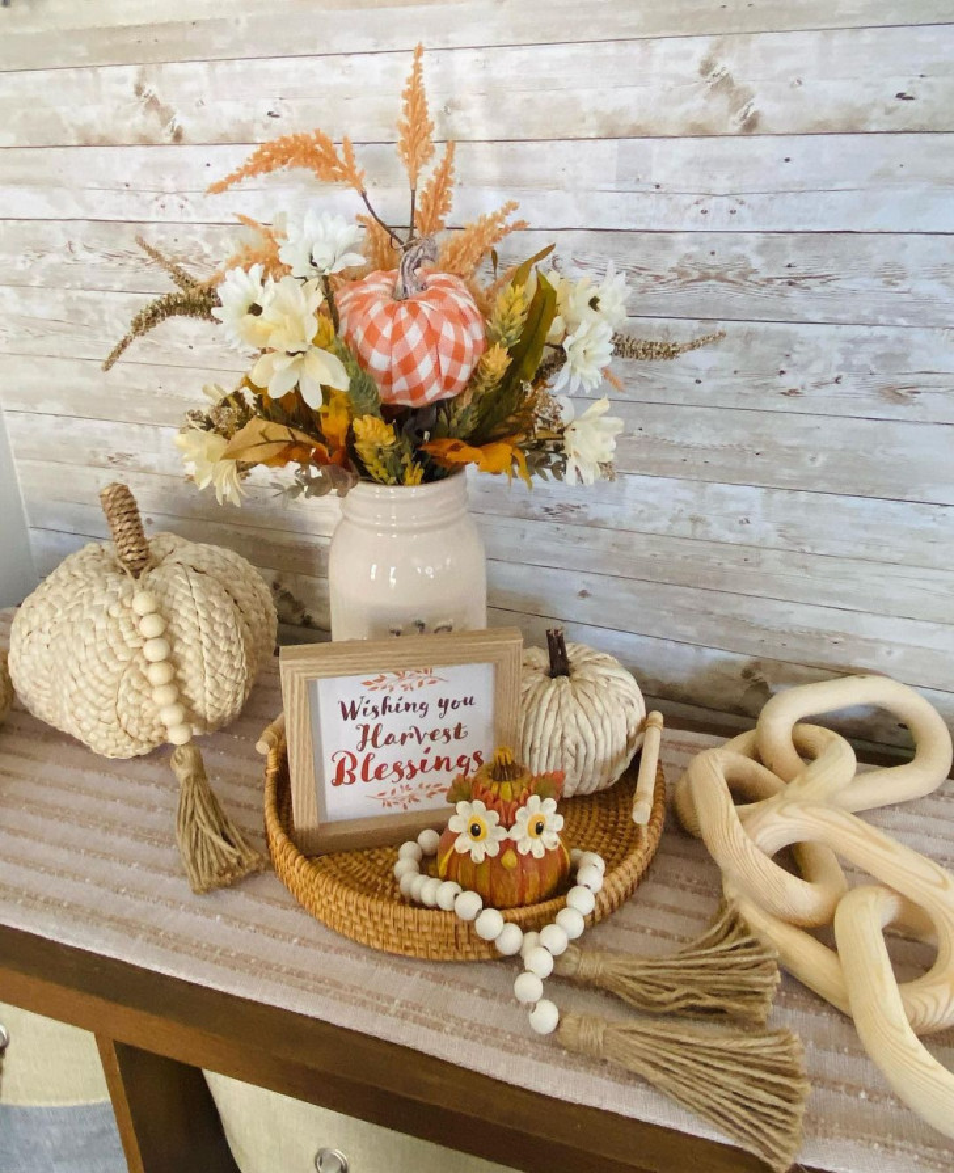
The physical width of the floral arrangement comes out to 343 mm.
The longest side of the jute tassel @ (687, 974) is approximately 129 mm.
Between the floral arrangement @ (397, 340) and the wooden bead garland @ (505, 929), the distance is 353 mm.
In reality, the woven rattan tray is 235 mm wide.
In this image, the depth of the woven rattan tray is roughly 794 mm.
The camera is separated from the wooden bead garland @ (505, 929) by 788 mm.
